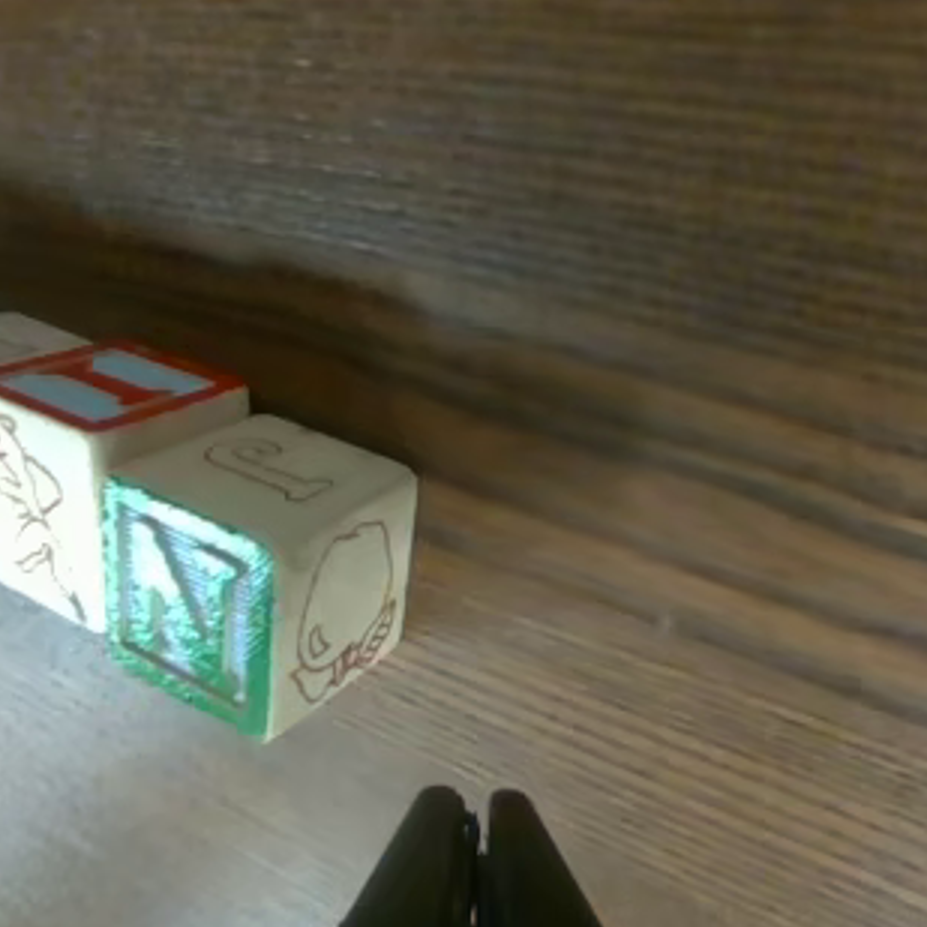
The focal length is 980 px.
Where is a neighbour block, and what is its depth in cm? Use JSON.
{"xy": [259, 517], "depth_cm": 11.7}
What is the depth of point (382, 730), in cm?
15.7
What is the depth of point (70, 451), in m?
0.122
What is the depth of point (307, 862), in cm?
17.7
